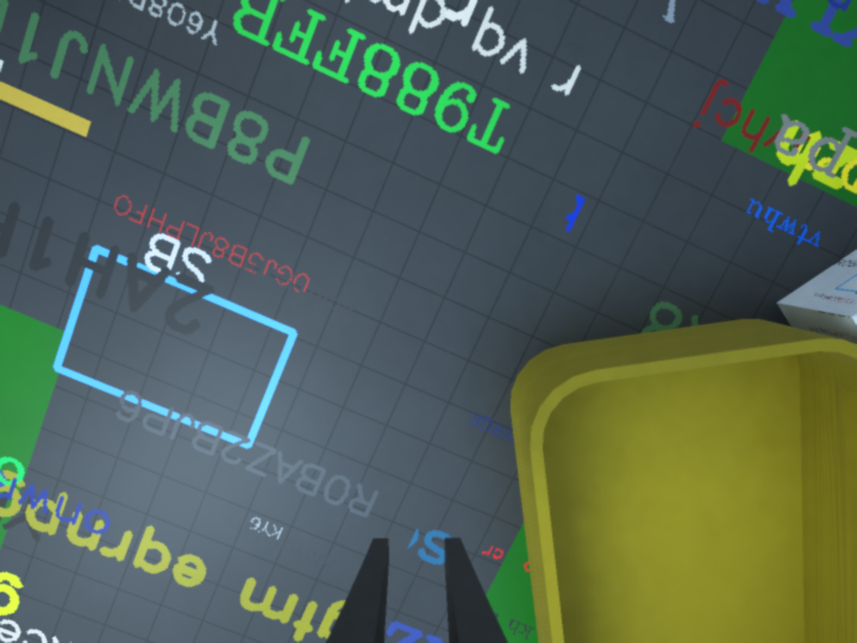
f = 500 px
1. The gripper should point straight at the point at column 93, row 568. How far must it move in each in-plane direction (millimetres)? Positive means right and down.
-137, 55
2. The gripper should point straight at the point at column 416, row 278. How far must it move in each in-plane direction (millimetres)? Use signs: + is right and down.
0, -68
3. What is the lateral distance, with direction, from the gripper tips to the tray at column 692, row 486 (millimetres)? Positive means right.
112
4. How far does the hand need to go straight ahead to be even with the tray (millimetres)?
59
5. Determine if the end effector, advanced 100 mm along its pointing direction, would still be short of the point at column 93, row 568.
Nope
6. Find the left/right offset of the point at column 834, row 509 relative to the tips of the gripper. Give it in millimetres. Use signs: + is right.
156
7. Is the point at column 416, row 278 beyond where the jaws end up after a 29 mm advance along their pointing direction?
Yep
